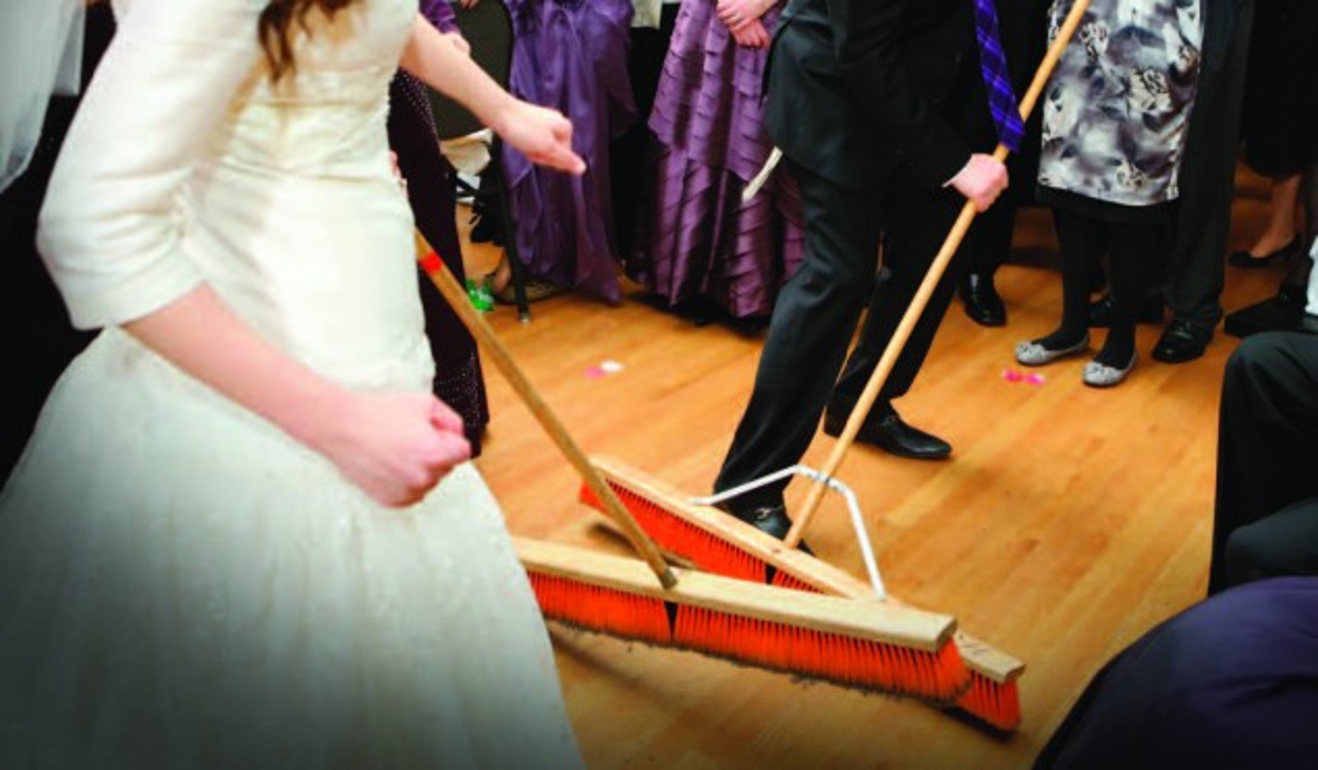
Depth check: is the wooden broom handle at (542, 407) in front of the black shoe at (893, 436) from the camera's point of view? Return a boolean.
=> True
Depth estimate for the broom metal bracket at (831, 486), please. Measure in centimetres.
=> Roughly 274.0 centimetres
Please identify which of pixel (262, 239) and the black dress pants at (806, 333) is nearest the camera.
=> Pixel (262, 239)
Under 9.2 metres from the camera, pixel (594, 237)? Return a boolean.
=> True
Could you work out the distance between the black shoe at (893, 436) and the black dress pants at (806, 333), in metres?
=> Roughly 0.646 metres
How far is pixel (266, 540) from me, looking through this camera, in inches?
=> Roughly 67.3 inches
